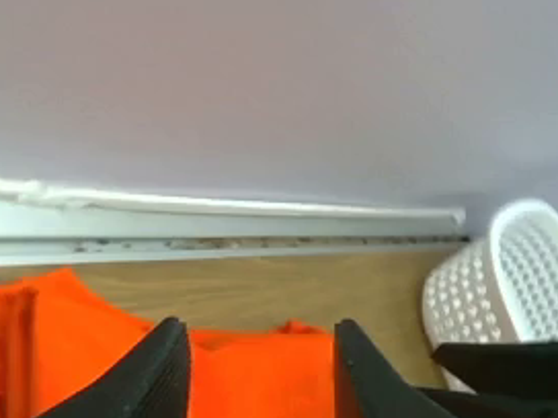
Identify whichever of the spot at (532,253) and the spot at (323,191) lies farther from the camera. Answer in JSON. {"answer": "spot at (532,253)"}
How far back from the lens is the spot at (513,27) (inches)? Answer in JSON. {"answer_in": 16.8}
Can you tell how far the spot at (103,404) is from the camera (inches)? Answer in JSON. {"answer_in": 4.0}
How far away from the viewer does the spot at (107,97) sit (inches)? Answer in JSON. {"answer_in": 14.0}
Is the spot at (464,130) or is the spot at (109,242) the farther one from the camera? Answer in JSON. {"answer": "spot at (464,130)"}
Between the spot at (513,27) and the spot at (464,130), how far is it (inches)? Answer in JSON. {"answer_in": 6.3}
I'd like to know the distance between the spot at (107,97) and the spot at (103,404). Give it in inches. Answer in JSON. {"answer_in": 10.7}
